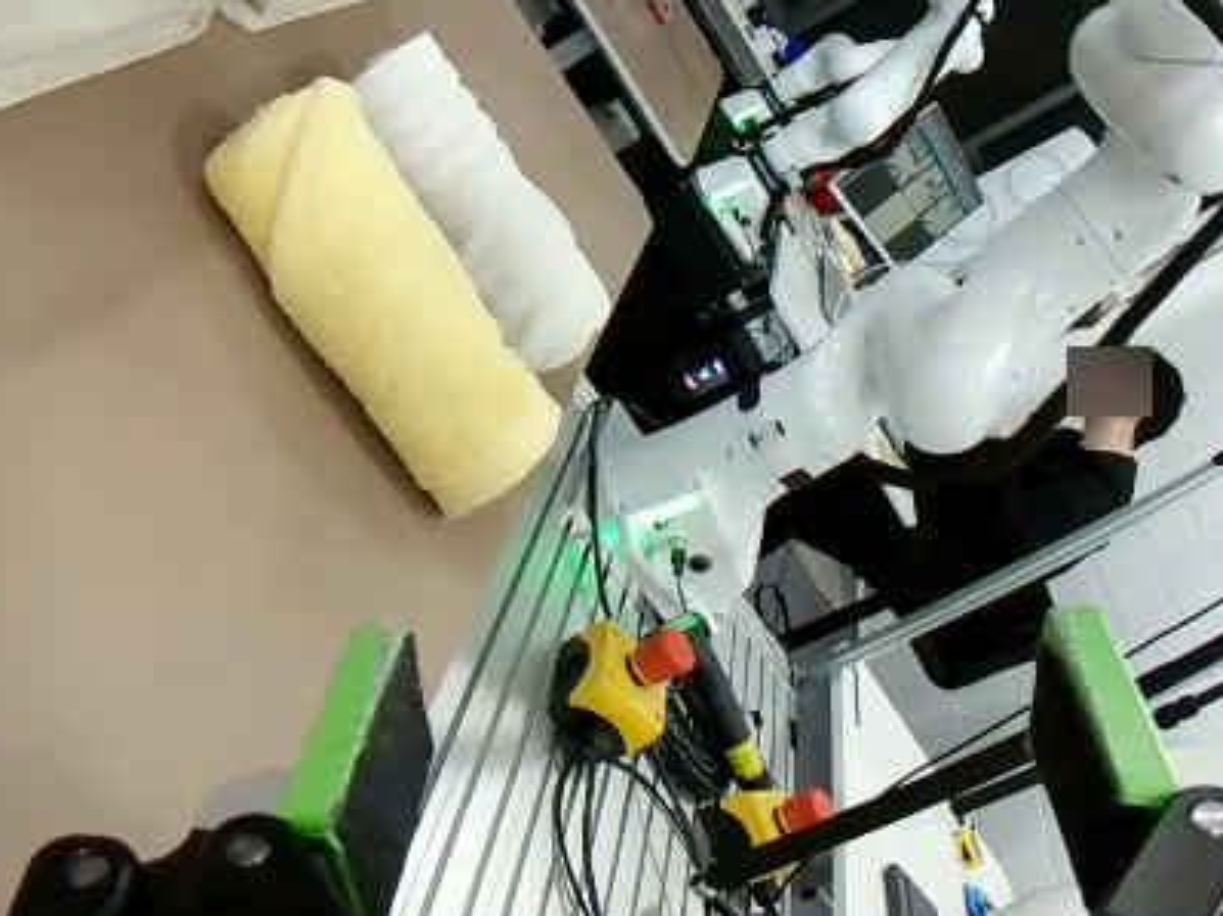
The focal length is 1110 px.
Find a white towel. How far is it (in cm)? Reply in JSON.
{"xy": [516, 243], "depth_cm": 63.2}
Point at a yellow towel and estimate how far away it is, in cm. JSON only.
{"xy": [372, 286], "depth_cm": 48.8}
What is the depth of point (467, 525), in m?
0.56
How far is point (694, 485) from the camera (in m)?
1.04
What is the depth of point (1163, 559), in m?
3.32
